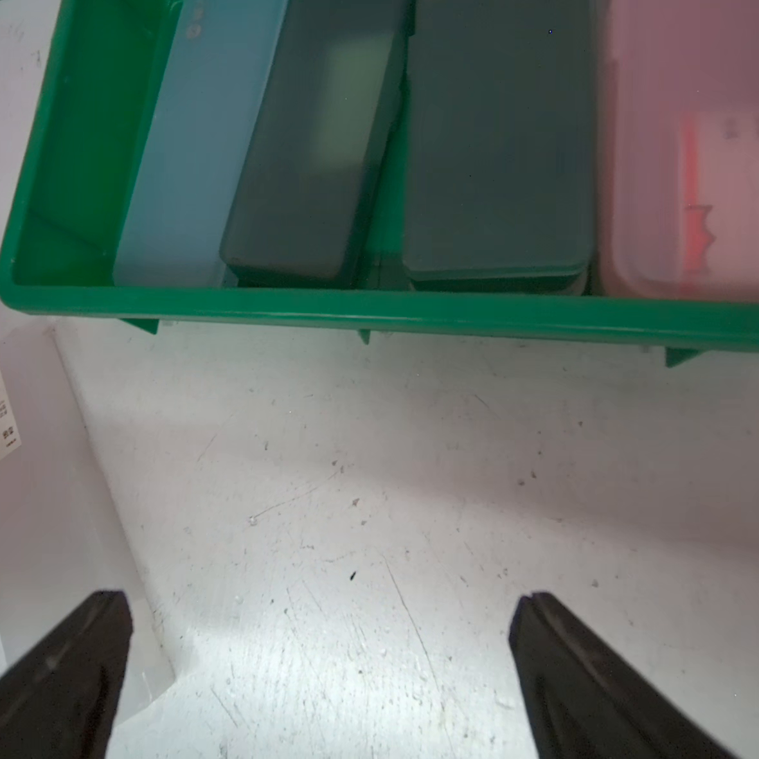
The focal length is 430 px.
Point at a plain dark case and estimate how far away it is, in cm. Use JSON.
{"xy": [494, 135], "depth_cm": 18.0}
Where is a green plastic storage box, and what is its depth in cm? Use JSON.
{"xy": [333, 313], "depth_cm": 16.9}
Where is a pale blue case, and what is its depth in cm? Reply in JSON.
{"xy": [199, 156], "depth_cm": 25.4}
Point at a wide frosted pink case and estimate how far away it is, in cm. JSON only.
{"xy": [734, 156], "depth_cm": 15.6}
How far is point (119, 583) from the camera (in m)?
0.224
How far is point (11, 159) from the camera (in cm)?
32.8
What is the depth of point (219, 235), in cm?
24.0
